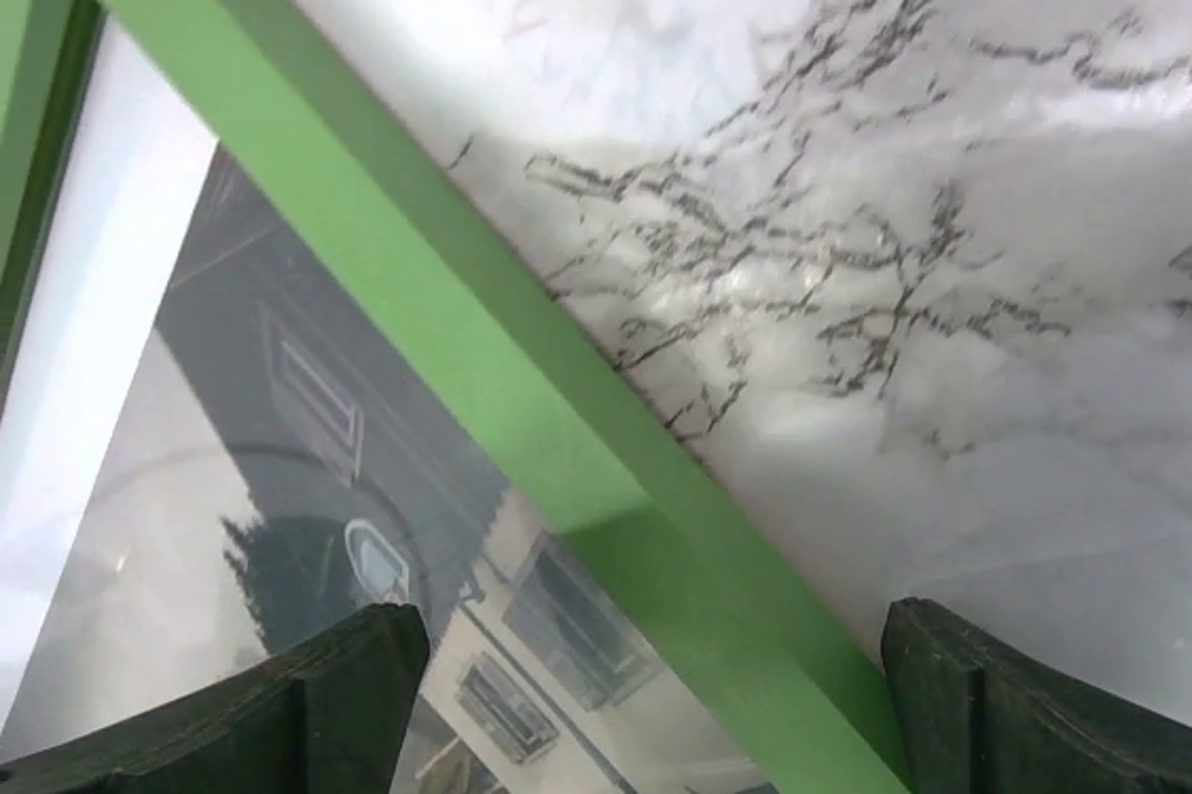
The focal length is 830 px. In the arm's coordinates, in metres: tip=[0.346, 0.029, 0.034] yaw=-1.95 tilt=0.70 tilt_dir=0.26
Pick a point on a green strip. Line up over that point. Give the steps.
Green strip: at (680, 560)
Going straight down, the gripper lands at: (655, 617)
Offset right in the image: about 0.005 m
Offset up in the image: about 0.012 m
Image right, in the arm's axes = (cos(yaw), sin(yaw)) = (cos(-1.95), sin(-1.95)) = (-0.370, -0.929)
Image up, in the arm's axes = (-sin(yaw), cos(yaw)) = (0.929, -0.370)
Move = offset right * image right + offset up * image up = 0.005 * (-0.370, -0.929) + 0.012 * (0.929, -0.370) = (0.009, -0.009) m
Goal = tip + move = (0.346, 0.029) + (0.009, -0.009) = (0.355, 0.020) m
Length of the move = sqrt(0.009^2 + (-0.009)^2) = 0.013 m
Lined up already (within 0.02 m)? 0.013 < 0.02, so yes
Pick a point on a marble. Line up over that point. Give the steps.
Marble: at (977, 280)
Going straight down, the gripper lands at: (655, 617)
Offset right in the image: about 0.047 m
Offset up in the image: about 0.058 m
Image right, in the arm's axes = (cos(yaw), sin(yaw)) = (cos(-1.95), sin(-1.95)) = (-0.370, -0.929)
Image up, in the arm's axes = (-sin(yaw), cos(yaw)) = (0.929, -0.370)
Move = offset right * image right + offset up * image up = 0.047 * (-0.370, -0.929) + 0.058 * (0.929, -0.370) = (0.036, -0.065) m
Goal = tip + move = (0.346, 0.029) + (0.036, -0.065) = (0.382, -0.036) m
Length of the move = sqrt(0.036^2 + (-0.065)^2) = 0.074 m
Lined up already (within 0.02 m)? 0.074 >= 0.02, so no
